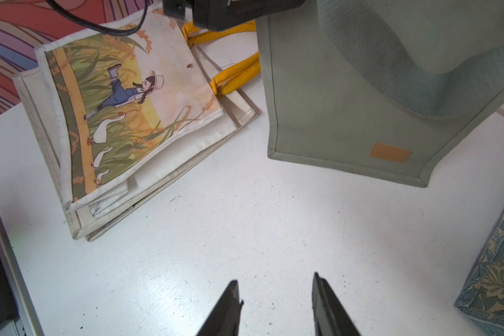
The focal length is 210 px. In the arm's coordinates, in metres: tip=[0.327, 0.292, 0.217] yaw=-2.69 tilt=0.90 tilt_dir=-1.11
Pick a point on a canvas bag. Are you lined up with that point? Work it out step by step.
Canvas bag: pixel (390, 65)
Spot straight below the gripper: (282, 281)
Offset right in the image: about 0.096 m
Offset up in the image: about 0.164 m
Image right, in the arm's axes = (cos(yaw), sin(yaw)) = (cos(-2.69), sin(-2.69)) = (-0.900, -0.436)
Image up, in the arm's axes = (-sin(yaw), cos(yaw)) = (0.436, -0.900)
Move = offset right * image right + offset up * image up = 0.096 * (-0.900, -0.436) + 0.164 * (0.436, -0.900) = (-0.015, -0.189) m
Target = tip + move = (0.327, 0.292) + (-0.015, -0.189) = (0.312, 0.103) m
Length of the move = sqrt((-0.015)^2 + (-0.189)^2) = 0.190 m
Lined up (within 0.02 m)? 0.190 >= 0.02, so no
